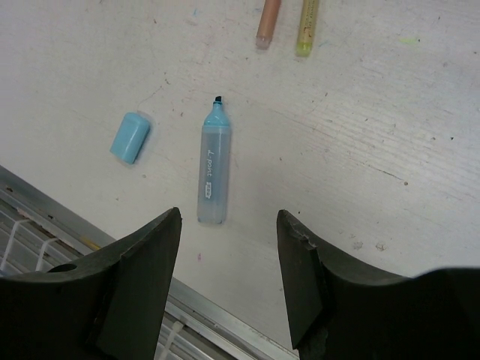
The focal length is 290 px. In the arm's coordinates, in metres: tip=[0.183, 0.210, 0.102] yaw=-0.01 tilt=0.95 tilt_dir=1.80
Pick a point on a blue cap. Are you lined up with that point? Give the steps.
Blue cap: pixel (132, 133)
Going straight down, the gripper lands at: (268, 207)
Gap right in the image ≈ -0.115 m
Gap up in the image ≈ 0.063 m
Image right, in the arm's axes = (cos(yaw), sin(yaw)) = (cos(-0.01), sin(-0.01)) = (1.000, -0.010)
Image up, in the arm's axes = (-sin(yaw), cos(yaw)) = (0.010, 1.000)
Move = gap right * image right + gap up * image up = -0.115 * (1.000, -0.010) + 0.063 * (0.010, 1.000) = (-0.114, 0.064) m
Goal = tip + move = (0.183, 0.210) + (-0.114, 0.064) = (0.069, 0.274) m
Distance to move = sqrt((-0.114)^2 + 0.064^2) = 0.131 m
Lined up (within 0.02 m)? 0.131 >= 0.02, so no
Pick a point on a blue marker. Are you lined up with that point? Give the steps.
Blue marker: pixel (215, 130)
Going straight down, the gripper lands at: (268, 207)
Gap right in the image ≈ -0.039 m
Gap up in the image ≈ 0.061 m
Image right, in the arm's axes = (cos(yaw), sin(yaw)) = (cos(-0.01), sin(-0.01)) = (1.000, -0.010)
Image up, in the arm's axes = (-sin(yaw), cos(yaw)) = (0.010, 1.000)
Move = gap right * image right + gap up * image up = -0.039 * (1.000, -0.010) + 0.061 * (0.010, 1.000) = (-0.038, 0.061) m
Goal = tip + move = (0.183, 0.210) + (-0.038, 0.061) = (0.145, 0.271) m
Distance to move = sqrt((-0.038)^2 + 0.061^2) = 0.072 m
Lined up (within 0.02 m)? 0.072 >= 0.02, so no
